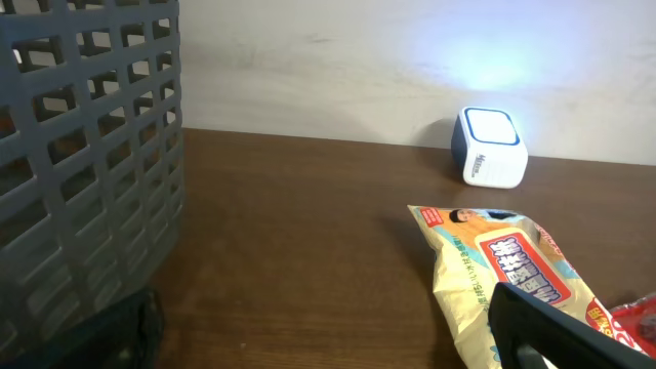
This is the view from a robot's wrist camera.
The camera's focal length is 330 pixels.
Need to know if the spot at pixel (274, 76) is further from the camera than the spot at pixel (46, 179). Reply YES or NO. YES
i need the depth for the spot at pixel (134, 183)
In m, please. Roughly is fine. 0.24 metres
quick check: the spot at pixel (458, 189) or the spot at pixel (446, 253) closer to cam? the spot at pixel (446, 253)
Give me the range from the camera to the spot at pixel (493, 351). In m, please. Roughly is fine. 0.25 metres
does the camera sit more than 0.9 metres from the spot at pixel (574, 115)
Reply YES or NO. NO
